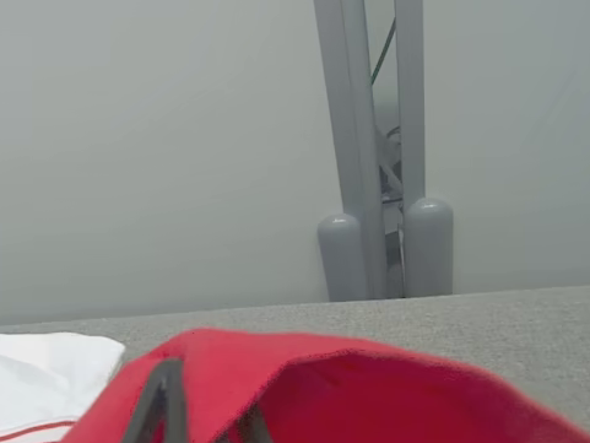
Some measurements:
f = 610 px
[request] Give me the direct distance from the spot at pixel (216, 101) to the spot at pixel (536, 219). (in cm)
[reply] roughly 28.2 centimeters
[request] Could you estimate how far the spot at pixel (442, 255) is from the camera (cm)?
[reply] roughly 56.3 centimeters
[request] Depth reading at the spot at pixel (583, 257) (cm)?
[reply] roughly 56.4 centimeters
[request] How far apart are the spot at pixel (390, 109) and the spot at pixel (258, 223) in real space, point to point (cm)?
[reply] roughly 14.4 centimeters
